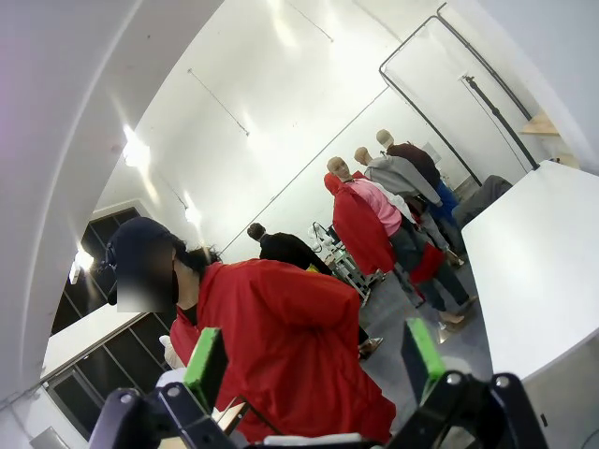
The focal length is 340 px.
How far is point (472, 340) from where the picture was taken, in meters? It's roughly 1.93 meters from the lens.
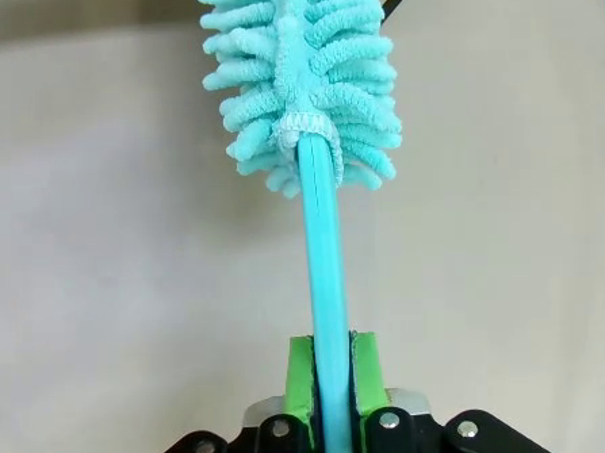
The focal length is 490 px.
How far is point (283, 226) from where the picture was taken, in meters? It's roughly 0.30 meters from the lens.
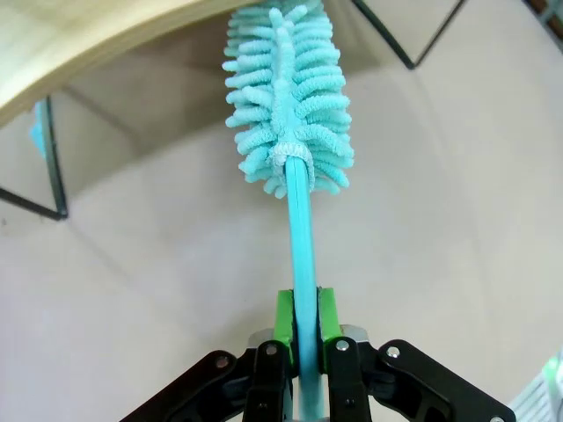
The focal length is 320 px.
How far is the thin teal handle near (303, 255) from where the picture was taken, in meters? It's roughly 0.13 meters from the lens.
